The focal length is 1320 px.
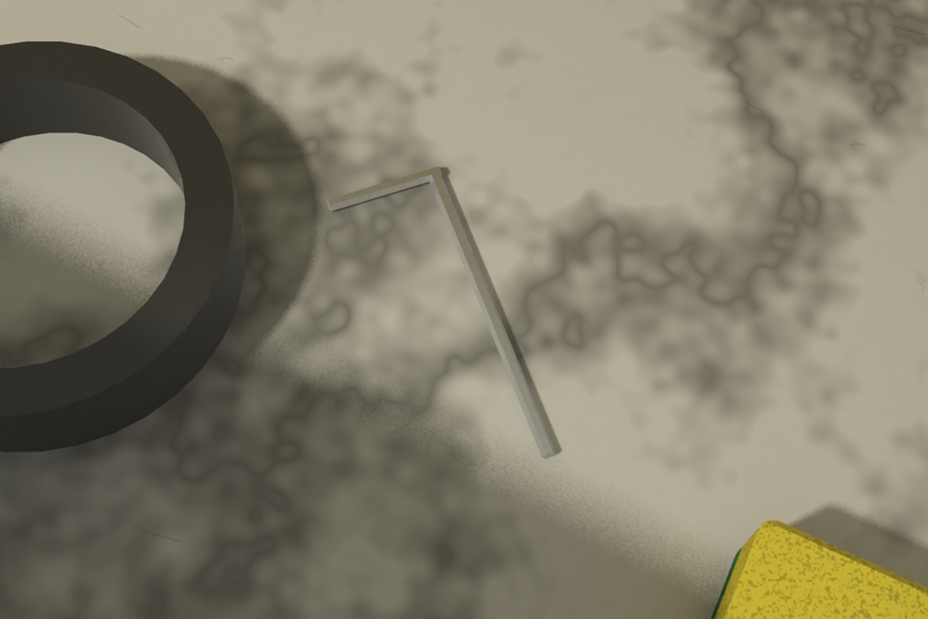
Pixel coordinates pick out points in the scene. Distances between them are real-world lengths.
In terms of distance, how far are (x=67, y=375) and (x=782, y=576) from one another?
0.159 metres

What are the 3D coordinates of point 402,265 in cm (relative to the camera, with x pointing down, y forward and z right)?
(-1.1, 33.0, -1.6)

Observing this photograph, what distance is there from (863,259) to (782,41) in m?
0.068

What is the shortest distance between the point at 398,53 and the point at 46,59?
0.300 ft

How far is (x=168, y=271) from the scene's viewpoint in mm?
300

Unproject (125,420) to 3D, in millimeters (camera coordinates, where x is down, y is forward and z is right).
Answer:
(26, 306, -79)

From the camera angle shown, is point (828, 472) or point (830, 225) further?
point (830, 225)

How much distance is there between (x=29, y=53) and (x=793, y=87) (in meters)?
0.199

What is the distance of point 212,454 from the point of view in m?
0.308

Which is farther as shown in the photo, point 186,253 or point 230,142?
point 230,142

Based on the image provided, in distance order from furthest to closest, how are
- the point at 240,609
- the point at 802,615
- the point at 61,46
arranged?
the point at 61,46
the point at 240,609
the point at 802,615

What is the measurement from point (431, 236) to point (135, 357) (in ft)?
0.270

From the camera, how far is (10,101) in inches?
12.90

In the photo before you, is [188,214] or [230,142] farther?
[230,142]

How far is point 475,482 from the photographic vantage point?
0.307 m

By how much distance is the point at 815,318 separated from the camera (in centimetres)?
32.7

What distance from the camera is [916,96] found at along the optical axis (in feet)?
1.167

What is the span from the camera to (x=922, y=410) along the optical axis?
0.318 m

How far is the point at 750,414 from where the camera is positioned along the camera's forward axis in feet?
1.036

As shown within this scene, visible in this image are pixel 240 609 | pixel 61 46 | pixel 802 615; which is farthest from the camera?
pixel 61 46

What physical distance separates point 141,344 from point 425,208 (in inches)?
3.27

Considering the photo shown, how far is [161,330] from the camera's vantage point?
0.294 meters

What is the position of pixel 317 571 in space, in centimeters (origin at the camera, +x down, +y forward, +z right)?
(5.9, 29.7, -3.3)
